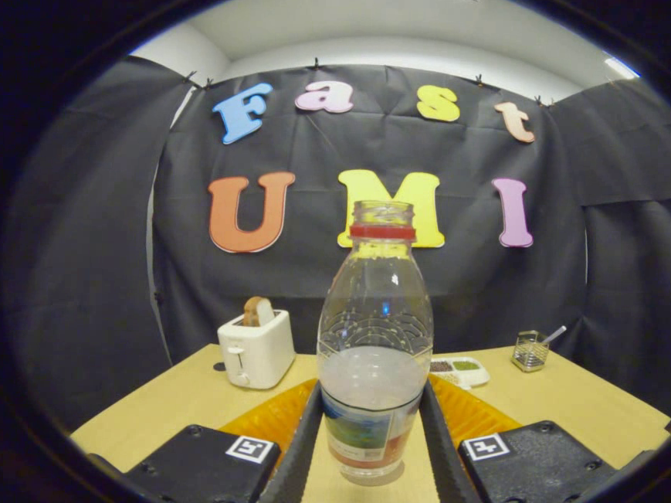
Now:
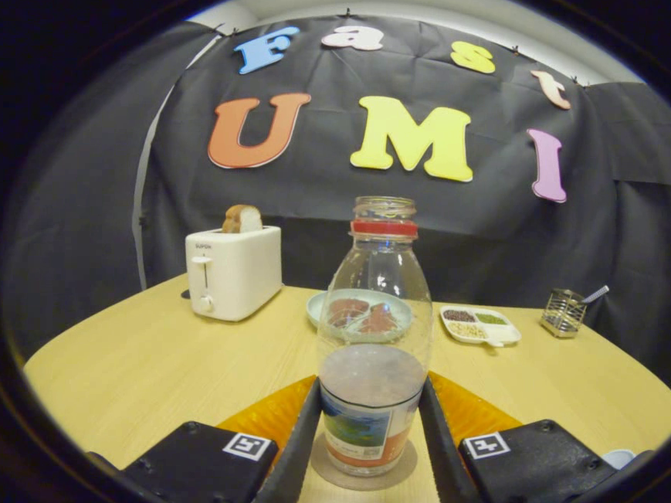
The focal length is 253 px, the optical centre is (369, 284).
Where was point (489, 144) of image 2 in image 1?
[458, 204]
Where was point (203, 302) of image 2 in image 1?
[240, 378]
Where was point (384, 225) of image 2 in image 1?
moved
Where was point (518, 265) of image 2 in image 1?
[494, 310]
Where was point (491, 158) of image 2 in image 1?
[460, 218]
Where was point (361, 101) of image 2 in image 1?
[340, 177]
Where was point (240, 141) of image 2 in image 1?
[238, 225]
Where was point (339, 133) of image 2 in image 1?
[324, 213]
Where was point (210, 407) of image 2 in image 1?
hidden
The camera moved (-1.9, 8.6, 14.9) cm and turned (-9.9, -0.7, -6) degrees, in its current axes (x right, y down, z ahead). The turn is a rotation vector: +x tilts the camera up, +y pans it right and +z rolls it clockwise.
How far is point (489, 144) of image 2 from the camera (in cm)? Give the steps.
Match in image 1: (458, 204)
Lens distortion: too large to triangulate
Depth by eye ≈ 65.4 cm
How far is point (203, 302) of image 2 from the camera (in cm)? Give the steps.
Match in image 1: (240, 378)
Lens distortion: too large to triangulate
Depth by eye ≈ 34.4 cm
